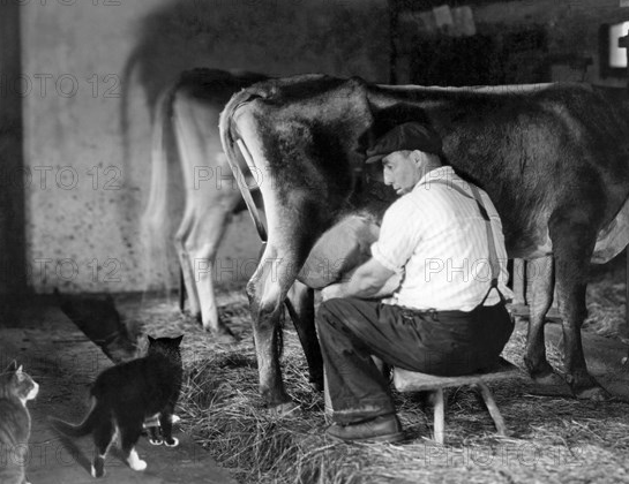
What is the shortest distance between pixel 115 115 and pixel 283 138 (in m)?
3.11

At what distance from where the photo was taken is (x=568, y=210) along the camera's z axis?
629 cm

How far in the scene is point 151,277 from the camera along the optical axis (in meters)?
8.69

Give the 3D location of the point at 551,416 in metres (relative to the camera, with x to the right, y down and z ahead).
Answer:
(1.30, 0.96, 5.45)

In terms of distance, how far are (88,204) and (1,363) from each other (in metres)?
2.07

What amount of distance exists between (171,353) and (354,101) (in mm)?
1874

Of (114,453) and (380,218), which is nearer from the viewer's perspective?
(114,453)

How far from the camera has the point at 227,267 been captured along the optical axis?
9033 millimetres

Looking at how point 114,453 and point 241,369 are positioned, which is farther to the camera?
point 241,369

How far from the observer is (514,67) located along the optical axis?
8.65m

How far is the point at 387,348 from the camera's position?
4.67 meters

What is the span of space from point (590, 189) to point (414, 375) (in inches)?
90.5

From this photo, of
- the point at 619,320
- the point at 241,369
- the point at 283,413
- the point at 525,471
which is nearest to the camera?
the point at 525,471

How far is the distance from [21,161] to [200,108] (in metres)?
1.60

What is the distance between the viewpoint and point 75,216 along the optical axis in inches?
328

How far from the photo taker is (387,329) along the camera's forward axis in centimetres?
464

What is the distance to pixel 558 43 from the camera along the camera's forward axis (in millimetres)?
8757

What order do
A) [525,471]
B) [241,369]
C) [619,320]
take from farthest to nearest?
[619,320], [241,369], [525,471]

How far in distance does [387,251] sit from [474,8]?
13.1ft

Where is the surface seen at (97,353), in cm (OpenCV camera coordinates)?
(-150, 77, 684)

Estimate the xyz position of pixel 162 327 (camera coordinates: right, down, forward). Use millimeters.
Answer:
(-1199, 677, 7766)

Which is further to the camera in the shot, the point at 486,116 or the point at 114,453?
the point at 486,116

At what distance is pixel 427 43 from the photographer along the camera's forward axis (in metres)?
8.23
